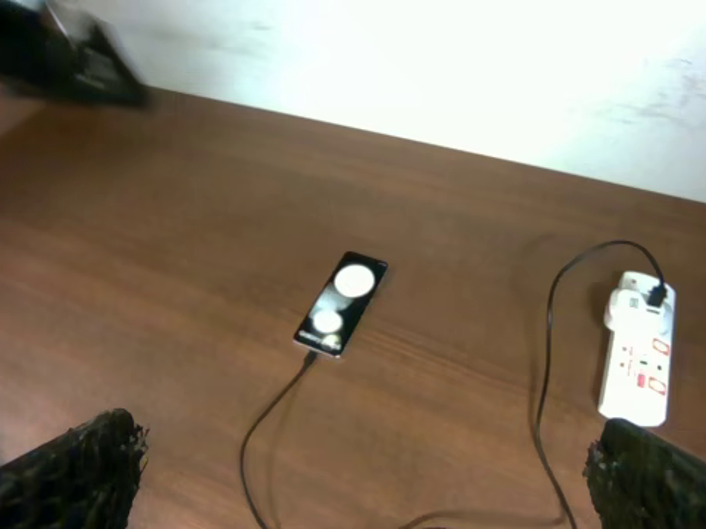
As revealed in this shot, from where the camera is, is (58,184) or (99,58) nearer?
(99,58)

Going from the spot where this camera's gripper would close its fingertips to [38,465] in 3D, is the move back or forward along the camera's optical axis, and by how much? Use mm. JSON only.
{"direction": "back", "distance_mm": 24}

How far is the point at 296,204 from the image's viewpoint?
0.801 meters

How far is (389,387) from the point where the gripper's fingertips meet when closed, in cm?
50.0

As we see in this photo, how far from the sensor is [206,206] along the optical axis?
818 mm

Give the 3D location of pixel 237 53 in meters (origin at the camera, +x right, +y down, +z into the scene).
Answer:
(-0.219, -0.402, 0.914)

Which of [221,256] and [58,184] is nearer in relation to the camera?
[221,256]

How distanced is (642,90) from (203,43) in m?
0.772

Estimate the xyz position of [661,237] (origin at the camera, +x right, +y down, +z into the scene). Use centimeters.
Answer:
(46.0, -4.1, 69.0)

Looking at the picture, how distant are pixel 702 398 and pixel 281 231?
603 millimetres

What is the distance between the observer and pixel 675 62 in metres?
0.605

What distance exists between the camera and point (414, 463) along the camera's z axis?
52.1 centimetres

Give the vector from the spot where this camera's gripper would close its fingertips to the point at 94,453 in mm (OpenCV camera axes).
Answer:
(-47, -3, -13)

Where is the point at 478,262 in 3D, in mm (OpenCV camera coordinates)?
(184, -3, 690)

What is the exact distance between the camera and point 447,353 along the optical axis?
60.2cm

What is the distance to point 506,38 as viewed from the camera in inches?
26.71

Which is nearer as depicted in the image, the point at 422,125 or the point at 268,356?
the point at 268,356

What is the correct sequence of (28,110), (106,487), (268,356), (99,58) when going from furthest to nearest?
1. (28,110)
2. (268,356)
3. (99,58)
4. (106,487)

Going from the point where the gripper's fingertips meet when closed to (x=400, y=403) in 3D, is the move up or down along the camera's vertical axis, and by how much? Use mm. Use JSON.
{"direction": "down", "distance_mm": 130}

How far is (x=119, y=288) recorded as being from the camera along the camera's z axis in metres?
0.717

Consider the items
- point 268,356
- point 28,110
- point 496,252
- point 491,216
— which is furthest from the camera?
point 28,110

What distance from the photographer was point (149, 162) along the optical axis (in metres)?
0.911

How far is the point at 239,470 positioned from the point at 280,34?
705mm

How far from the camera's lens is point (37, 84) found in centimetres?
37.0

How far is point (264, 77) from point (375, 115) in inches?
9.28

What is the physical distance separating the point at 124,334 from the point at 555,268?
61.0cm

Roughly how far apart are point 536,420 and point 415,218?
1.159 ft
